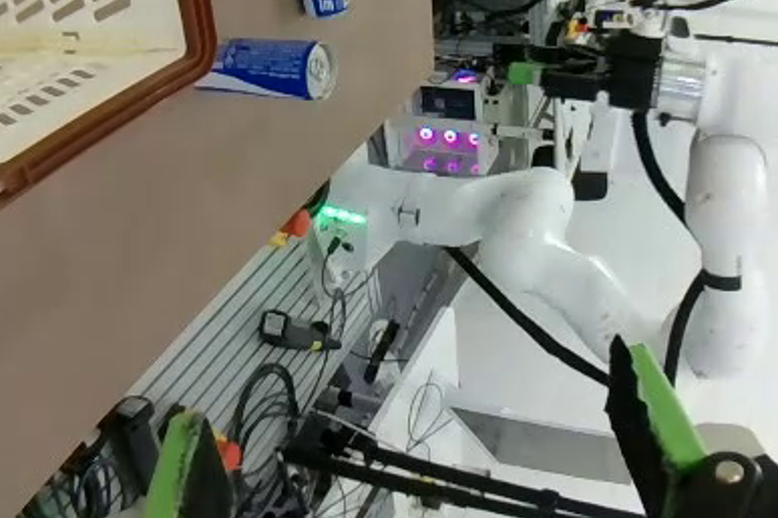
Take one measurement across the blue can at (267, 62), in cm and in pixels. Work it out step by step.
True span ≈ 4.8 cm
Edge pixels: (264, 96), (269, 42)
Span in pixels = √((269 − 264)² + (96 − 42)²) = 54 px
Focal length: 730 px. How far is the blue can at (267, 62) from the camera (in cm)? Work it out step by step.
Depth = focal length × true span / span in pixels = 730 × 4.8 / 54 = 64.9 cm
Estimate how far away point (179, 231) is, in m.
0.68
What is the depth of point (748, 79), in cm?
72.4
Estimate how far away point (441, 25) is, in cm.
306.3
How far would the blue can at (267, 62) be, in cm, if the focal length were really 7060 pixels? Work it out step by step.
Depth = focal length × true span / span in pixels = 7060 × 4.8 / 54 = 627.6 cm
